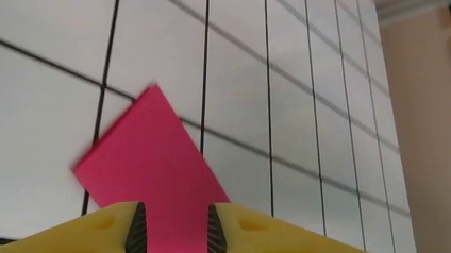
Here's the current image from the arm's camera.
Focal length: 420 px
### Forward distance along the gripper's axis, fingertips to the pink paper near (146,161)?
15.8 cm

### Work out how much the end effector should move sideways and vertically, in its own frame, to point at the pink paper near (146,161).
left by 1.9 cm, down by 11.0 cm

